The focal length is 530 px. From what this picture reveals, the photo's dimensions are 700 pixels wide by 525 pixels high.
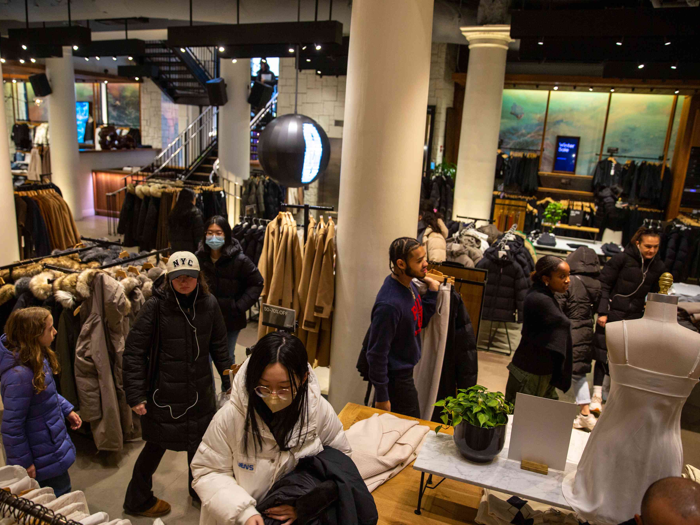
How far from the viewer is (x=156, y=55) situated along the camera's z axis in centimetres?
1366

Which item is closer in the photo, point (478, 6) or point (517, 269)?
point (517, 269)

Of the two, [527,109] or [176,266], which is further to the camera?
[527,109]

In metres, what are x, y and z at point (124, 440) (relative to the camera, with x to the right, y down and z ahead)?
(-1.62, 1.28, 3.75)

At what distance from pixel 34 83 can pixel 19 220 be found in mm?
5885

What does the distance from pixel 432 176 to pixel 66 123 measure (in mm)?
8010

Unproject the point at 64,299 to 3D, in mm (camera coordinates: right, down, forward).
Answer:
(-1836, 236, 3348)

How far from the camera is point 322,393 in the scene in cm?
471

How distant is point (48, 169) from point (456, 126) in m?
10.1

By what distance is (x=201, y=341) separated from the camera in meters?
2.97

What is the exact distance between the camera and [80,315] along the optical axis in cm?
347

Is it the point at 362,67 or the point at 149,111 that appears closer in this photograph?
the point at 362,67

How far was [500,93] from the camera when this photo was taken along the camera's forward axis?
28.4ft

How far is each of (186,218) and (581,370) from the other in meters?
4.90

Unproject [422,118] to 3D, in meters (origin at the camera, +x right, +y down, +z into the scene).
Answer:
(0.52, -1.03, 3.78)

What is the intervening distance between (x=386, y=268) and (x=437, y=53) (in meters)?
8.83

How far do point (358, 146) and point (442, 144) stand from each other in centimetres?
858

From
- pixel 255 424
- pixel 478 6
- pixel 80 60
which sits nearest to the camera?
pixel 255 424

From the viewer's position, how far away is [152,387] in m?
2.90

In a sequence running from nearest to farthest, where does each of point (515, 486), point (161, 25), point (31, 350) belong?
point (515, 486) → point (31, 350) → point (161, 25)

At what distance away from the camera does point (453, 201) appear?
9.83 meters

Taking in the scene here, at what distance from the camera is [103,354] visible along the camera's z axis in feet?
11.3

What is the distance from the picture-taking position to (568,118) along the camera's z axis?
1230cm
